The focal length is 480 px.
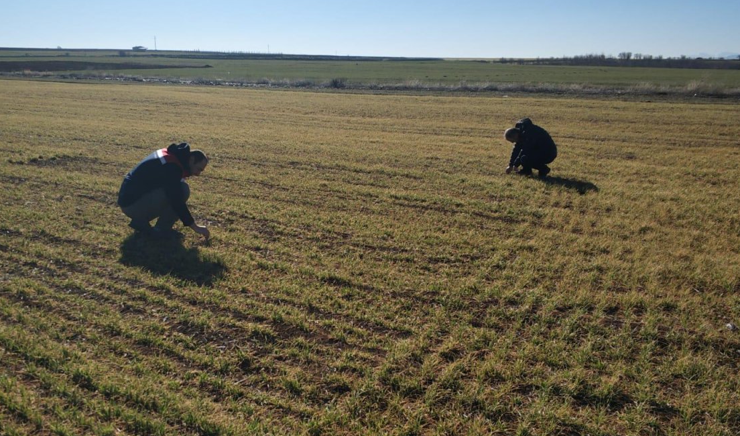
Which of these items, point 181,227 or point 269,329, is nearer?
point 269,329

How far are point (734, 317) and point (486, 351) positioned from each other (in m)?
3.00

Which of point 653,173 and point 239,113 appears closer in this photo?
point 653,173

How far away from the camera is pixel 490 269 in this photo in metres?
6.56

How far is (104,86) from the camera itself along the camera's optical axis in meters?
41.2

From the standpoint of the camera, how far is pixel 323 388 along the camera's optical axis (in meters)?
4.04

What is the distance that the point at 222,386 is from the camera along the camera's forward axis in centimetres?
397

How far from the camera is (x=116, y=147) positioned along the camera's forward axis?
46.5 ft

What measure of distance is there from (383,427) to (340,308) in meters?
1.88

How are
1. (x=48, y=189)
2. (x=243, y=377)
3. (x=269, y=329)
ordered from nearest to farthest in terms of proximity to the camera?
(x=243, y=377) → (x=269, y=329) → (x=48, y=189)

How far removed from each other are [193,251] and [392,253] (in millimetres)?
2849

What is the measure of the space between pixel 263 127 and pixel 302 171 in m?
8.57

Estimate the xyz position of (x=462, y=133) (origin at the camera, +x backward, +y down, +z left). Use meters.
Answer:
(-19.09, -3.30, -3.60)

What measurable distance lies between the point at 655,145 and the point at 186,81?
46.6m

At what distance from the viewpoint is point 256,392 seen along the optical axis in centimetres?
392

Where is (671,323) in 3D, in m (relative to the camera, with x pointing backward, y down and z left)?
(-5.30, 1.13, -3.23)

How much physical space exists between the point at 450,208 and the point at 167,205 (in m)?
5.08

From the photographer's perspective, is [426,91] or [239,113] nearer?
[239,113]

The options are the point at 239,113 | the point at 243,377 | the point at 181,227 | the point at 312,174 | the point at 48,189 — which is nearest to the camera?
the point at 243,377

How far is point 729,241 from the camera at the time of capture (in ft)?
25.5

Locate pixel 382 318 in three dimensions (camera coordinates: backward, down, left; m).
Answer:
(-5.20, 1.09, -0.13)

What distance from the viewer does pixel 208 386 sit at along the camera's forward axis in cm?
398

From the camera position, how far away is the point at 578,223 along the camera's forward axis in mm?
8471
